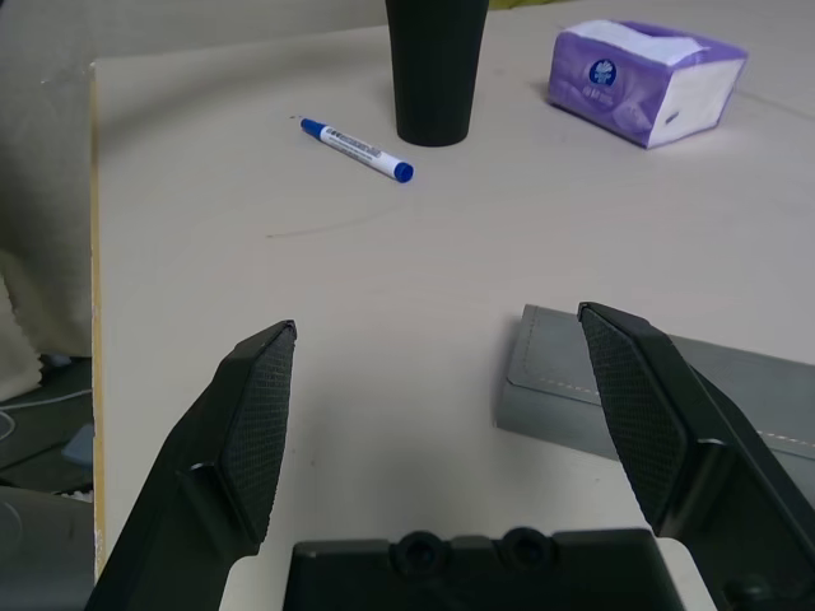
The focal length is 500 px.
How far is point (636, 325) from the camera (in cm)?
10.8
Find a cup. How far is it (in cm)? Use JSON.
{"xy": [434, 32], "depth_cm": 34.9}
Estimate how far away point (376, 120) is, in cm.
45.5
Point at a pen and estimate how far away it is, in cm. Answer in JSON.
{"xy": [366, 153], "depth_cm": 38.5}
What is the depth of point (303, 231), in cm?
32.3
